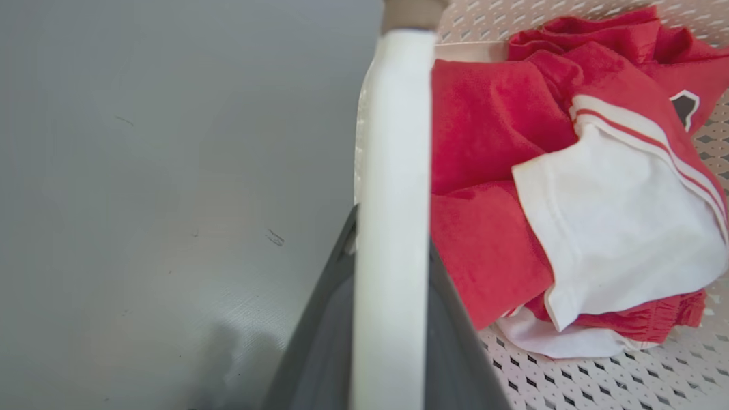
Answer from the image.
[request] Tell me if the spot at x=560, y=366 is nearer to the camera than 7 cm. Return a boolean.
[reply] False
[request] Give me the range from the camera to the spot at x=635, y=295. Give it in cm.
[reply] Approximately 15.9 cm
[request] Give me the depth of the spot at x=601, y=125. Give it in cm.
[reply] Approximately 13.1 cm
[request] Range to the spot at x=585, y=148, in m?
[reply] Approximately 0.129 m
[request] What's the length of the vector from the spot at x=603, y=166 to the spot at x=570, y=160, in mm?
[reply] Approximately 15 mm
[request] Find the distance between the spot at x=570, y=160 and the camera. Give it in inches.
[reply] Approximately 5.2 in
